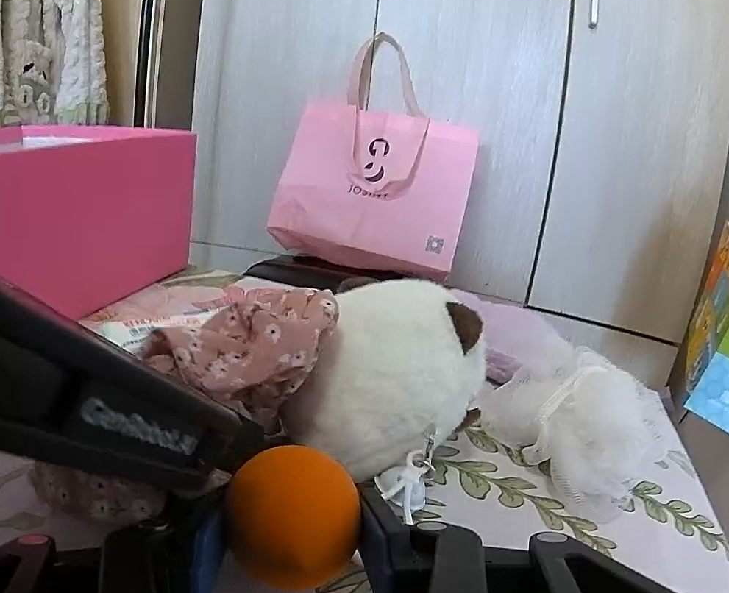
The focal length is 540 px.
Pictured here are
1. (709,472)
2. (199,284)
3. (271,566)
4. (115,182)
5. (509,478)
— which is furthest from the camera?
(709,472)

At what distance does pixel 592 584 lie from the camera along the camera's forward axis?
7.6 cm

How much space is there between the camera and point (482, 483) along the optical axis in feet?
0.718

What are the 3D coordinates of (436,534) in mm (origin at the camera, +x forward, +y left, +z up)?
(93, -14, -43)

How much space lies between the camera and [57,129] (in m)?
0.426

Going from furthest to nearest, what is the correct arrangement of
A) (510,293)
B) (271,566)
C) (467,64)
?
(510,293), (467,64), (271,566)

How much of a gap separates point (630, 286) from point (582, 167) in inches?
9.55

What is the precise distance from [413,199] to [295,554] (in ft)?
2.638

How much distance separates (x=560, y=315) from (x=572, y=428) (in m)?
0.858

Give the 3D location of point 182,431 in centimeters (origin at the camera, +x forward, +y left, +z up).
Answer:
(8.5, 3.0, -2.2)

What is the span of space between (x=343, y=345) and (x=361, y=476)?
0.047 meters

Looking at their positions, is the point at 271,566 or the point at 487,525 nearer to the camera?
the point at 271,566

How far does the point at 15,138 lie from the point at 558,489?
51.4cm

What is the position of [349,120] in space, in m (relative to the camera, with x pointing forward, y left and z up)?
(0.928, 0.020, 0.309)

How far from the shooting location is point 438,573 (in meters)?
0.077

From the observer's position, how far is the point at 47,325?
61mm

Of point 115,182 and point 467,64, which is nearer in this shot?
point 115,182

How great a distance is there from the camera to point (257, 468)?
121mm

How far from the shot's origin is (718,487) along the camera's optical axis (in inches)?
26.41

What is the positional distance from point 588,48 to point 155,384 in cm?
102.8

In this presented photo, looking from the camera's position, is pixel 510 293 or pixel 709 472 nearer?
pixel 709 472

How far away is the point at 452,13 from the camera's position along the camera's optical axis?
0.900 meters

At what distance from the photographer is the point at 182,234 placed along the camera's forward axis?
1.343ft
